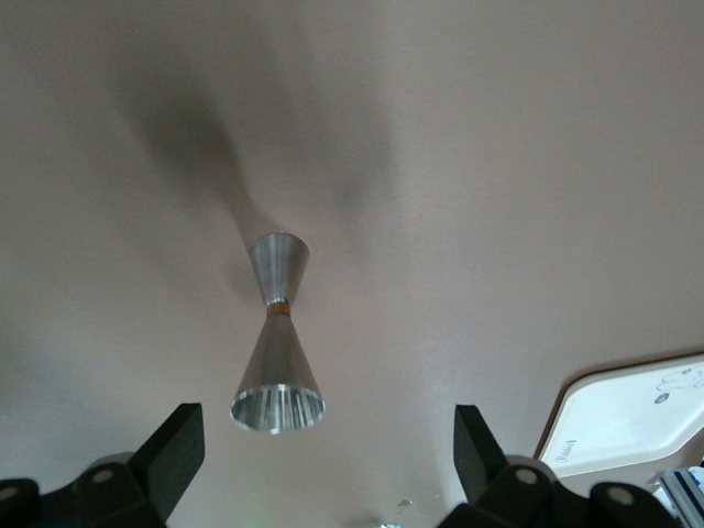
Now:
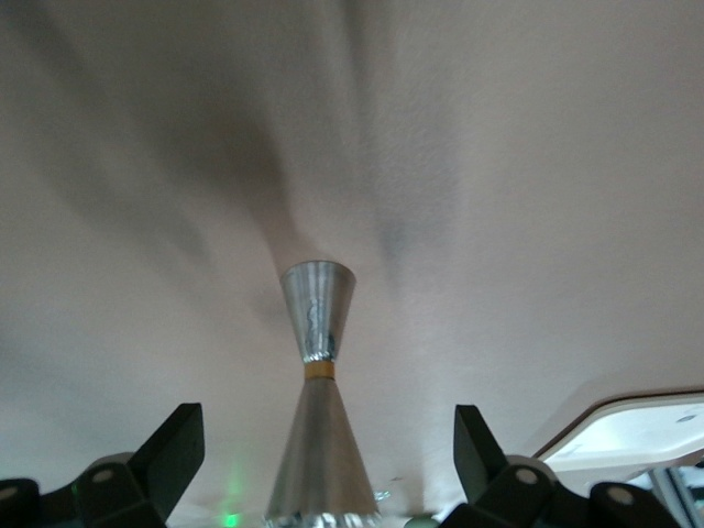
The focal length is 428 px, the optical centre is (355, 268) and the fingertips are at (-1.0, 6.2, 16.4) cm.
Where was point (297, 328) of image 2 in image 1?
[261, 283]
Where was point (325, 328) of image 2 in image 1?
[282, 280]
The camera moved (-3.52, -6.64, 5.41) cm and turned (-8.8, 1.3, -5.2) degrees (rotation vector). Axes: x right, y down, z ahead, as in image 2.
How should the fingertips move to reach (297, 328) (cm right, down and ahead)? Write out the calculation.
In image 1: (261, 283)
Lens distortion: small
Without the rotation = (261, 283) rotated by (8.8, -1.3, 5.2) degrees = (252, 208)
Parallax in y = 208 - 328 = -120 px
Pixels from centre = 208 - 268 = -60 px
Depth = (focal length * move down - pixels from centre * move ahead) / parallax = (428 * (-6.64) - (-60) * 5.41) / (-120) = (-2841.92 - (-324.6)) / (-120) = -2517.32 / (-120) = 21.0 cm
Right of the camera = (x - centre x) * depth / focal length = (297 - 355) * 21.0 / 428 = -2.8 cm
Down from the camera = (y - centre y) * depth / focal length = (328 - 268) * 21.0 / 428 = 2.9 cm
Offset = (right, down, depth) - fingertips = (-2.8, 2.9, 21.0) - (-1.0, 6.2, 16.4) = (-1.8, -3.3, 4.6) cm
Between the fingers? no
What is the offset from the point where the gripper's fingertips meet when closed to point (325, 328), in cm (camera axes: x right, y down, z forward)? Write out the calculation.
In image 1: (282, 280)
Lens distortion: small
Without the rotation = (282, 280) rotated by (8.8, -1.3, 5.2) degrees = (273, 207)
Parallax in y = 207 - 328 = -121 px
Pixels from centre = 207 - 268 = -61 px
Depth = (focal length * move down - pixels from centre * move ahead) / parallax = (428 * (-6.64) - (-61) * 5.41) / (-121) = (-2841.92 - (-330.01)) / (-121) = -2511.91 / (-121) = 20.8 cm
Right of the camera = (x - centre x) * depth / focal length = (325 - 355) * 20.8 / 428 = -1.5 cm
Down from the camera = (y - centre y) * depth / focal length = (328 - 268) * 20.8 / 428 = 2.9 cm
Offset = (right, down, depth) - fingertips = (-1.5, 2.9, 20.8) - (-1.0, 6.2, 16.4) = (-0.5, -3.3, 4.4) cm
Between the fingers? no
